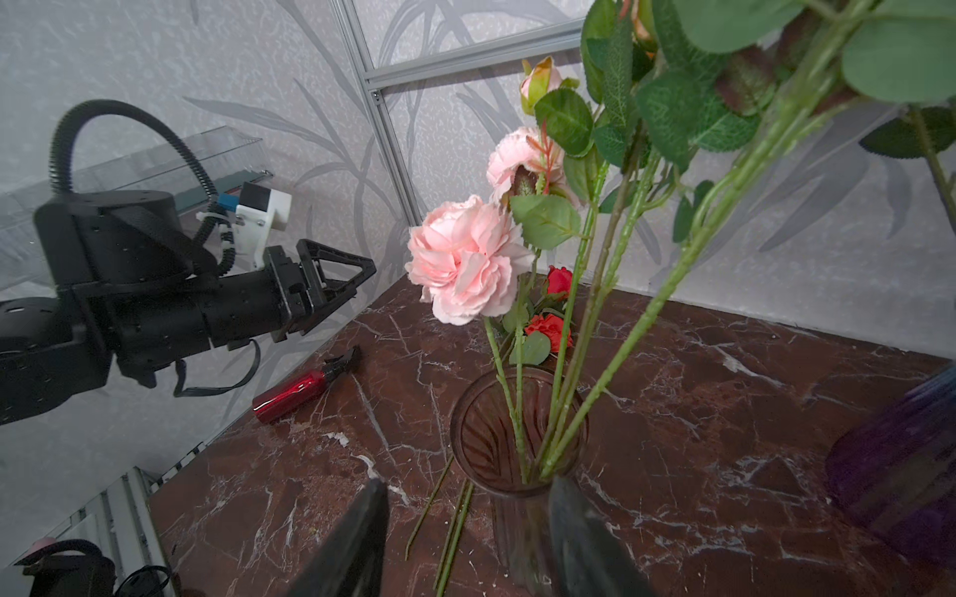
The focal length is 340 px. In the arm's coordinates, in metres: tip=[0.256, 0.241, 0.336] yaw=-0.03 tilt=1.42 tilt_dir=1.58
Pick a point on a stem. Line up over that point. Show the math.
Stem: at (406, 552)
Spot straight below the gripper: below the image
Error right in the image ≈ -0.148 m
Error up in the image ≈ 0.110 m
Image right, in the arm's axes = (cos(yaw), sin(yaw)) = (cos(-0.03), sin(-0.03)) = (1.000, -0.030)
Image up, in the arm's axes = (-sin(yaw), cos(yaw)) = (0.030, 1.000)
Move = error right * image right + error up * image up = -0.148 * (1.000, -0.030) + 0.110 * (0.030, 1.000) = (-0.145, 0.114) m
New position = tip + move = (0.256, 0.241) + (-0.145, 0.114) = (0.111, 0.355) m
Length of the move = sqrt((-0.145)^2 + 0.114^2) = 0.184 m
Lined up to begin with (within 0.02 m)? 0.184 >= 0.02, so no
